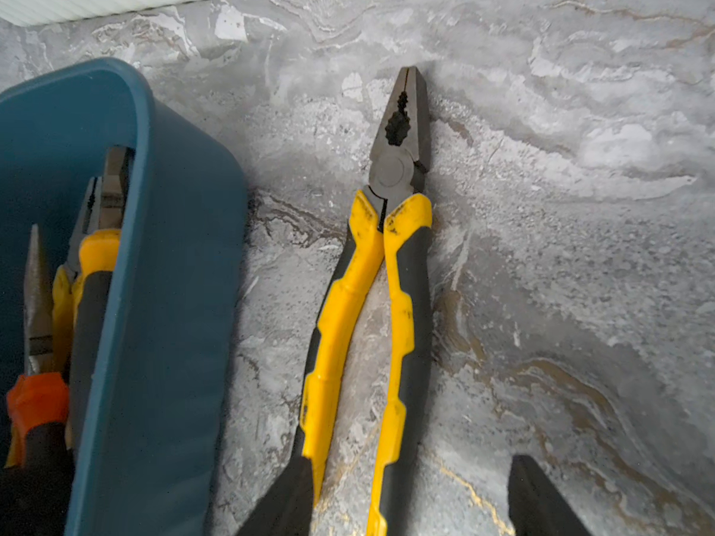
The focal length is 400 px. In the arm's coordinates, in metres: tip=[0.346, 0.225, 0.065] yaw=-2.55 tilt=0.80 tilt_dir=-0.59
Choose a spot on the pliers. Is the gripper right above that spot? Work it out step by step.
Pliers: at (390, 217)
Going straight down, the gripper lands at: (472, 444)
Error right in the picture: about -0.025 m
Error up in the picture: about 0.076 m
Picture right, in the arm's axes = (cos(yaw), sin(yaw)) = (cos(-2.55), sin(-2.55)) = (-0.830, -0.558)
Picture up, in the arm's axes = (-sin(yaw), cos(yaw)) = (0.558, -0.830)
Move = error right * picture right + error up * picture up = -0.025 * (-0.830, -0.558) + 0.076 * (0.558, -0.830) = (0.063, -0.049) m
Target = tip + move = (0.346, 0.225) + (0.063, -0.049) = (0.409, 0.176) m
Length of the move = sqrt(0.063^2 + (-0.049)^2) = 0.080 m
Lined up (within 0.02 m)? 0.080 >= 0.02, so no
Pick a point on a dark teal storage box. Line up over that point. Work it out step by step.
Dark teal storage box: at (30, 155)
Going straight down, the gripper lands at: (472, 444)
Error right in the picture: about -0.241 m
Error up in the picture: about 0.131 m
Picture right, in the arm's axes = (cos(yaw), sin(yaw)) = (cos(-2.55), sin(-2.55)) = (-0.830, -0.558)
Picture up, in the arm's axes = (-sin(yaw), cos(yaw)) = (0.558, -0.830)
Move = error right * picture right + error up * picture up = -0.241 * (-0.830, -0.558) + 0.131 * (0.558, -0.830) = (0.273, 0.026) m
Target = tip + move = (0.346, 0.225) + (0.273, 0.026) = (0.619, 0.251) m
Length of the move = sqrt(0.273^2 + 0.026^2) = 0.274 m
Lined up before the move (within 0.02 m)? 0.274 >= 0.02, so no
